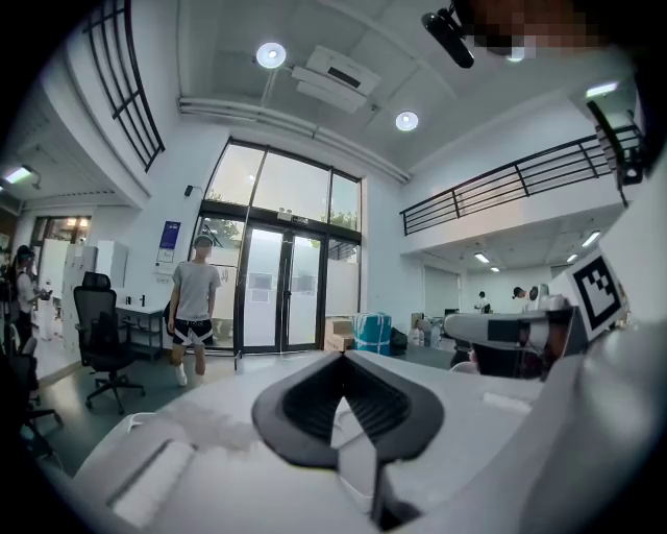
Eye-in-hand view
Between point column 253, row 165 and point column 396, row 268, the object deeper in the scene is point column 396, row 268.
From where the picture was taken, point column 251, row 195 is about 8.5 ft away.
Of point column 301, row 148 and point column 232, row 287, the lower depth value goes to point column 232, row 287.
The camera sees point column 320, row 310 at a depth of 9.9 ft.
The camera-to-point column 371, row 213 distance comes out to 11.5 ft.
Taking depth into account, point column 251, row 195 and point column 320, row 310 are 8.5 ft apart.
